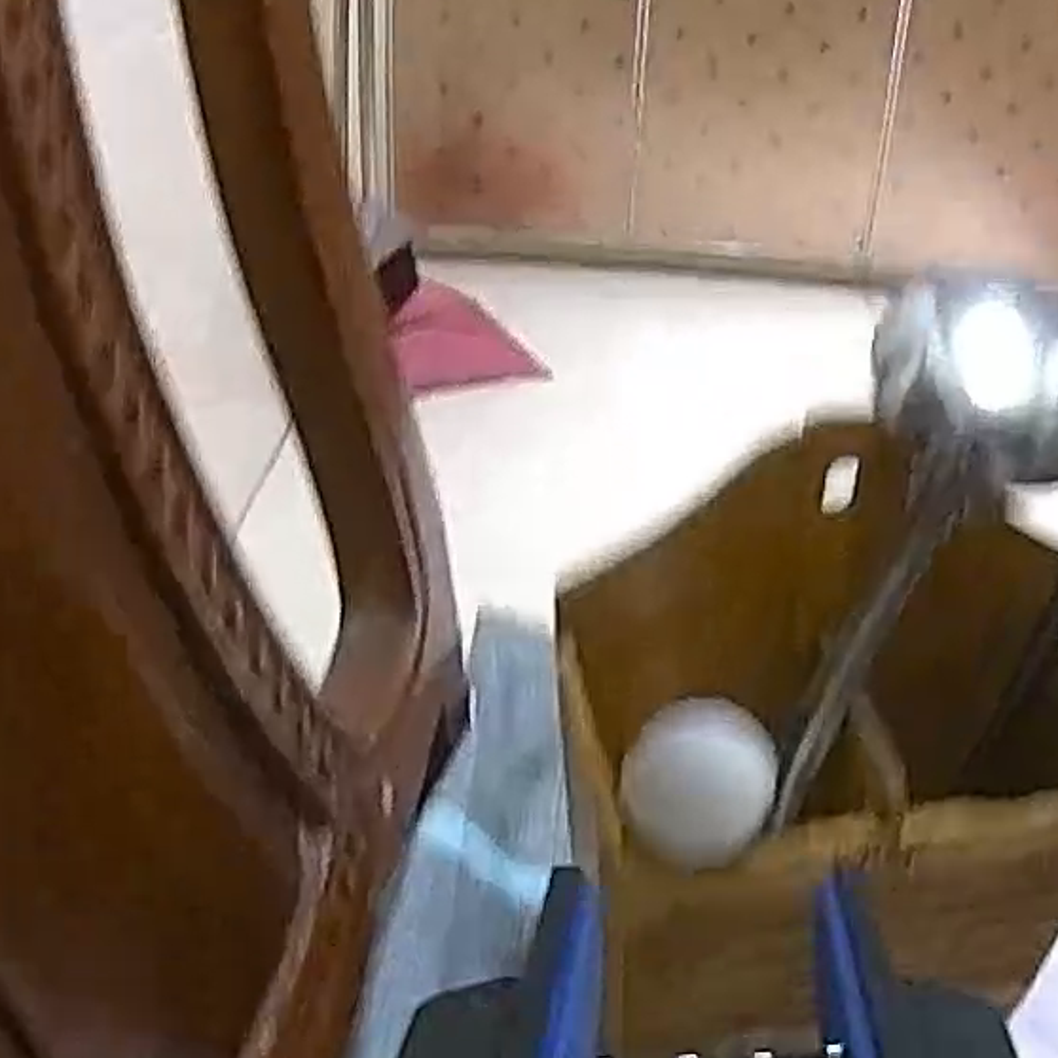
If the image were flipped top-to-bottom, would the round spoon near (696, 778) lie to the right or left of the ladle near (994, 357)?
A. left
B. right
A. left
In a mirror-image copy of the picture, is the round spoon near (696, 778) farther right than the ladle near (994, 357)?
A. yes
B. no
A. yes
